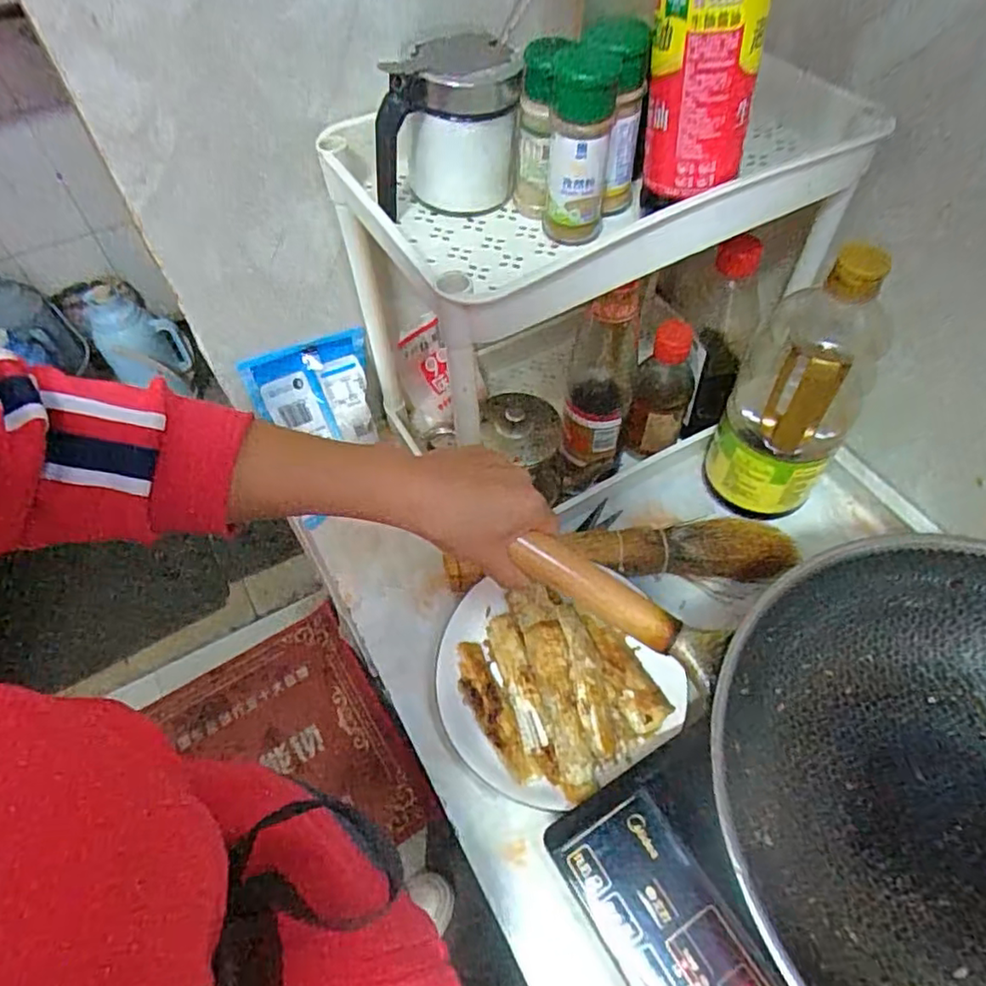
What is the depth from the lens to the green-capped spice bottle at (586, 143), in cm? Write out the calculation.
Edges: (589, 45), (565, 245)
Physical size across the line of sight ≈ 12.8 cm
Size in the image = √((589 - 565)² + (245 - 45)²) = 201 px
Focal length ≈ 630 px
Depth = focal length · physical size / size in the image = 630 · 12.8 / 201 = 40.1 cm
